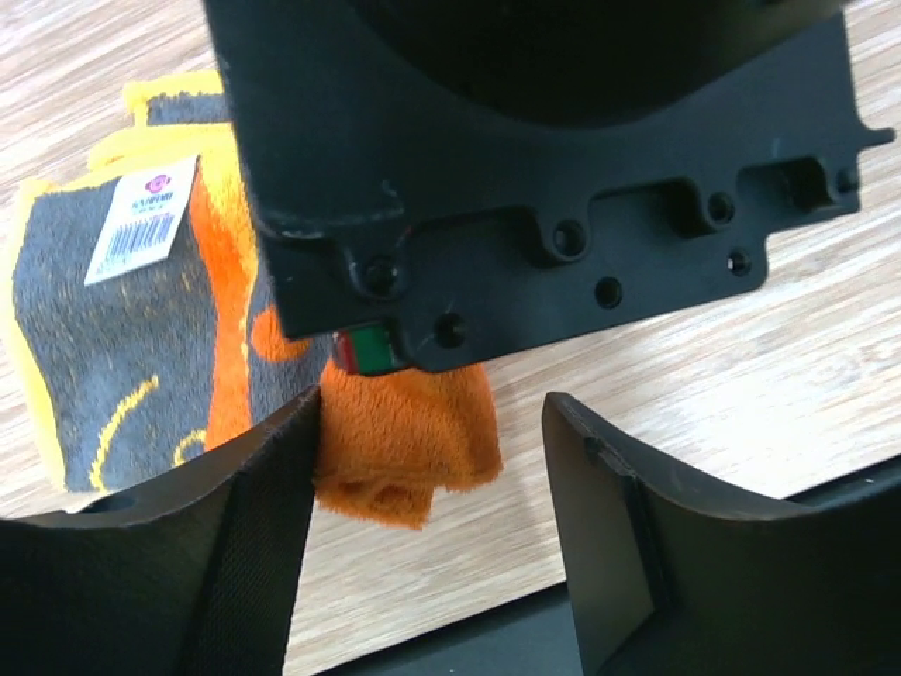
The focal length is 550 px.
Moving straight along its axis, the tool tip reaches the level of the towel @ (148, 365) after 3.0 centimeters.
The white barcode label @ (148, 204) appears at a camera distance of 17.8 centimeters.
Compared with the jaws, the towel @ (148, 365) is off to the left.
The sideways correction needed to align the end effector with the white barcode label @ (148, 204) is 9.5 centimeters to the left.
